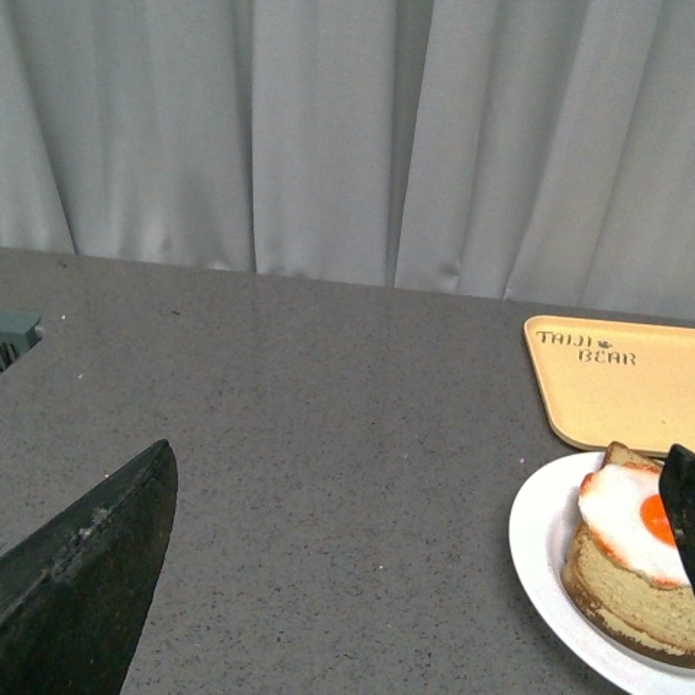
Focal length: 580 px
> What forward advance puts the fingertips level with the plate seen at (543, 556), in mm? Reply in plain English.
In the pointing direction, the distance still to close between the jaws and the plate is 191 millimetres.
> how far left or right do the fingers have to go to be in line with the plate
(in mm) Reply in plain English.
The lateral shift required before the jaws line up with the plate is 114 millimetres to the right.
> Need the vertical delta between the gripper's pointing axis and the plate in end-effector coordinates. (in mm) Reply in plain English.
In the gripper frame, the plate's up/down displacement from the approach line is 246 millimetres down.
